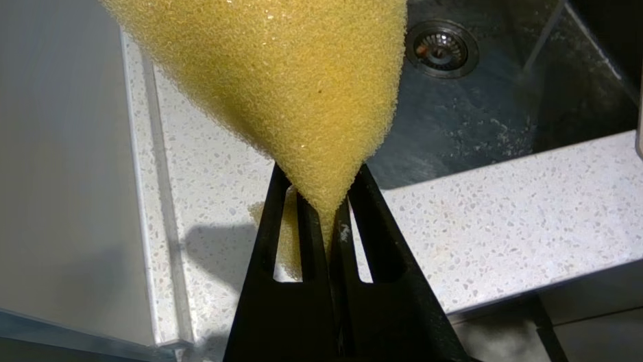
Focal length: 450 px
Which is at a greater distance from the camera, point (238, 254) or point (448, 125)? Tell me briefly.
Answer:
As for point (238, 254) and point (448, 125), the farther away is point (448, 125).
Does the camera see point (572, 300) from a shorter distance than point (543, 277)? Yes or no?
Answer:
no
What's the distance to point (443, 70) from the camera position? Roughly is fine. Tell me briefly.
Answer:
Point (443, 70) has a depth from the camera of 69 cm.
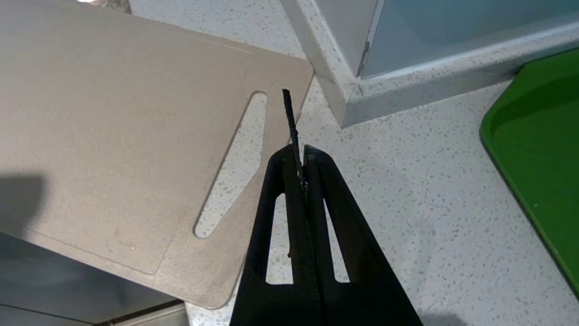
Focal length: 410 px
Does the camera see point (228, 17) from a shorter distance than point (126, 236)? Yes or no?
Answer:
no
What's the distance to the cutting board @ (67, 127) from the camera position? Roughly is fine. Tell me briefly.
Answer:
The cutting board @ (67, 127) has a depth from the camera of 35 cm.
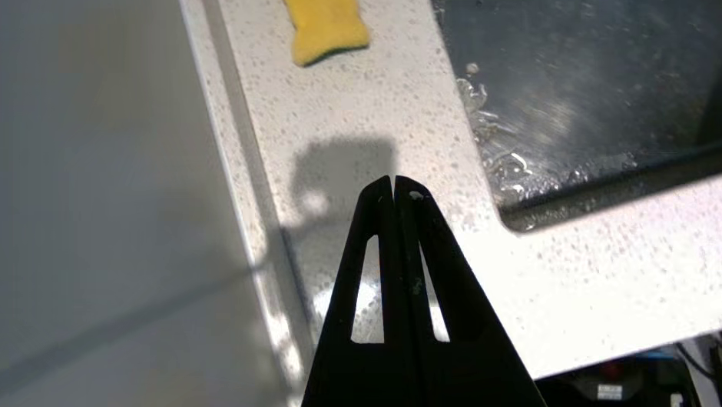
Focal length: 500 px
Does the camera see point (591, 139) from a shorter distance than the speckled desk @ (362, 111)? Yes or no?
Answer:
no
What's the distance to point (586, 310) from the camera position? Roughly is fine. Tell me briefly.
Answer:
Point (586, 310) has a depth from the camera of 34 cm.
